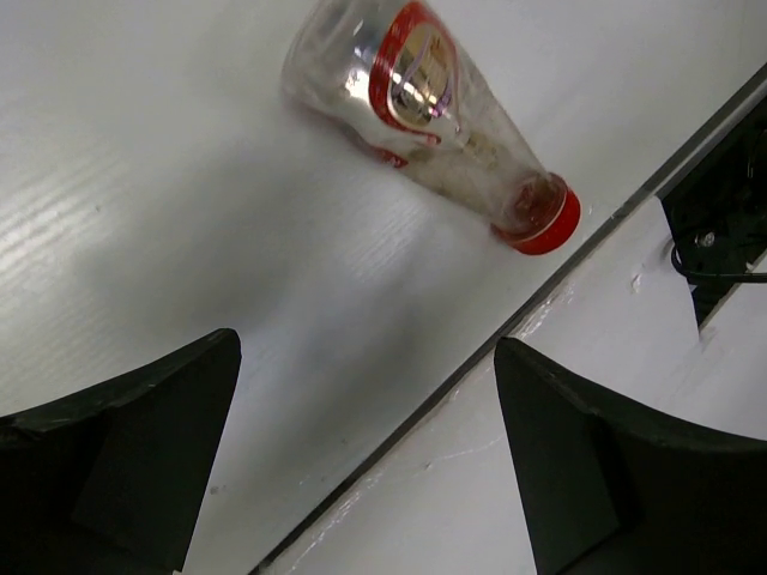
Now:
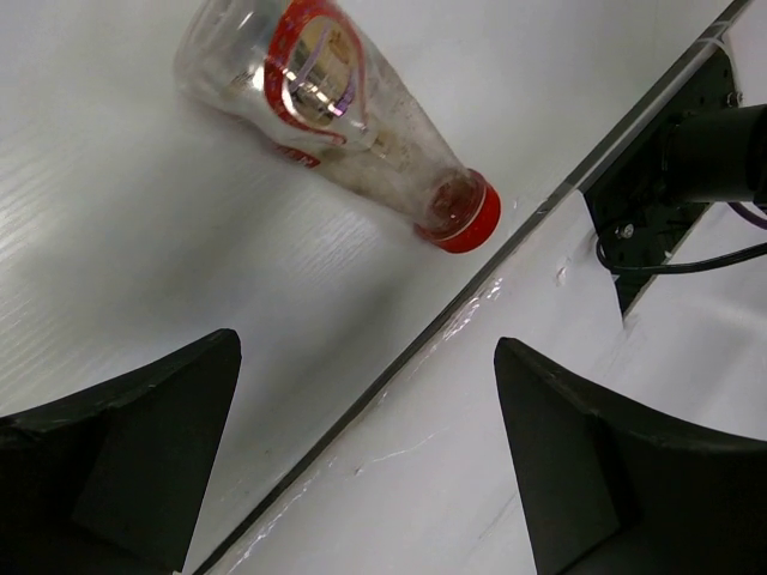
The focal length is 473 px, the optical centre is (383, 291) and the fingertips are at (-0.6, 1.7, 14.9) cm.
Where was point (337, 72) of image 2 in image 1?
[436, 75]
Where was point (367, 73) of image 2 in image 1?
[460, 77]
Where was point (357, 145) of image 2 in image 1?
[451, 145]
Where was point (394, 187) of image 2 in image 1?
[477, 188]
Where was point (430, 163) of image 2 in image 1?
[515, 165]
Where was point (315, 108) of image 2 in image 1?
[415, 109]
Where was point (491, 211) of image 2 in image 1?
[571, 214]
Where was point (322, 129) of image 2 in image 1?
[419, 130]
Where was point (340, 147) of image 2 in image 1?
[432, 148]
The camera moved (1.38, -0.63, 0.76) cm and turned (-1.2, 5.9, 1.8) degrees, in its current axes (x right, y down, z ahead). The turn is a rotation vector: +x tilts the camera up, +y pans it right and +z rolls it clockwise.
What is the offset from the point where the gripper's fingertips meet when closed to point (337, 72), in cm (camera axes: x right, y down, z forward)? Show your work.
Same point in image 1: (436, 75)
Lens distortion: small
With the camera's turn undone = (436, 75) rotated by (1.2, -5.9, -1.8) degrees = (380, 63)
Shift in x = 380 − 337 = 43 px
Pixels from centre = 380 − 383 = -3 px
Depth = (focal length × move right − pixels from centre × move ahead) ÷ shift = (473 × 1.38 − (-3) × 0.76) ÷ 43 = (652.74 − (-2.28)) ÷ 43 = 655.02 ÷ 43 = 15.2 cm
Right of the camera = (x − centre x) × depth ÷ focal length = (337 − 383) × 15.2 ÷ 473 = -1.5 cm
Down from the camera = (y − centre y) × depth ÷ focal length = (72 − 291) × 15.2 ÷ 473 = -7.0 cm
From the fingertips = (right, down, depth) − fingertips = (-1.5, -7.0, 15.2) − (-0.6, 1.7, 14.9) = (-0.9, -8.7, 0.3) cm
Would the fingertips close on that exact spot? no
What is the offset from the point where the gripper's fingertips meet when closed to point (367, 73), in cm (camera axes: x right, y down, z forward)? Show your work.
Same point in image 1: (460, 77)
Lens distortion: small
With the camera's turn undone = (460, 77) rotated by (1.2, -5.9, -1.8) degrees = (404, 66)
Shift in x = 404 − 367 = 37 px
Pixels from centre = 404 − 383 = 21 px
Depth = (focal length × move right − pixels from centre × move ahead) ÷ shift = (473 × 1.38 − 21 × 0.76) ÷ 37 = (652.74 − 15.96) ÷ 37 = 636.78 ÷ 37 = 17.2 cm
Right of the camera = (x − centre x) × depth ÷ focal length = (367 − 383) × 17.2 ÷ 473 = -0.6 cm
Down from the camera = (y − centre y) × depth ÷ focal length = (73 − 291) × 17.2 ÷ 473 = -7.9 cm
From the fingertips = (right, down, depth) − fingertips = (-0.6, -7.9, 17.2) − (-0.6, 1.7, 14.9) = (0.0, -9.6, 2.3) cm
Would the fingertips close on that exact spot? no
